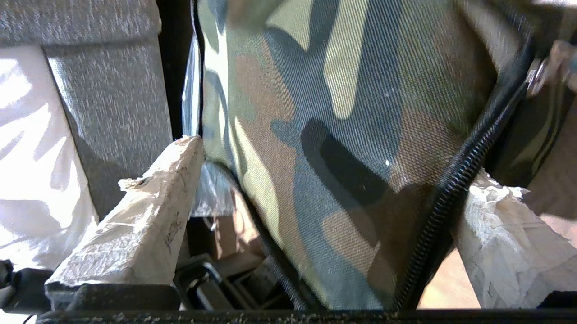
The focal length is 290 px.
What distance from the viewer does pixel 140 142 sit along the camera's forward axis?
0.731m

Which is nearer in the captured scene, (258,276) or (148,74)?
(258,276)

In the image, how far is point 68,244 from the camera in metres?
0.704

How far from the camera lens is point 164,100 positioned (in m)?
0.733

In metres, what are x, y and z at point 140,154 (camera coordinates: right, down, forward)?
(-0.380, -0.024, 0.743)

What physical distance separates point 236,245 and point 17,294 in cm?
49.2

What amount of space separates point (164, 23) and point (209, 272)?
0.565 metres

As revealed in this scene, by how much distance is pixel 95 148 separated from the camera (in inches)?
26.45

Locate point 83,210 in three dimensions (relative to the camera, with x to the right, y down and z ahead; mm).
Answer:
(-499, 116, 702)

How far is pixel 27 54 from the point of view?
21.44 inches

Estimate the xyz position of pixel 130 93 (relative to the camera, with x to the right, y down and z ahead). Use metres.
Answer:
(-0.369, -0.163, 0.675)

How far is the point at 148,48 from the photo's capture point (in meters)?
0.666

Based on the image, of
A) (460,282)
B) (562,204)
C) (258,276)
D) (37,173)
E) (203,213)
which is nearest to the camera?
(562,204)

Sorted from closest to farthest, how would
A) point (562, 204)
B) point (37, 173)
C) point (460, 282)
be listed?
point (562, 204), point (460, 282), point (37, 173)

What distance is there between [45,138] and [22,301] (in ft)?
1.051

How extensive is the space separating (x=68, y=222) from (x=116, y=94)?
33.0cm

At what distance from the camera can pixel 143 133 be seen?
727 mm

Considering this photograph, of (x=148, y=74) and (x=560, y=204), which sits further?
(x=148, y=74)

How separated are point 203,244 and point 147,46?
0.697 meters

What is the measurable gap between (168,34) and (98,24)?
0.155m

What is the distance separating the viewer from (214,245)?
41.85 inches

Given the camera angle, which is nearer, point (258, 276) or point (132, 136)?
point (258, 276)

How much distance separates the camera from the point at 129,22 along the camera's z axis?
59.7 centimetres
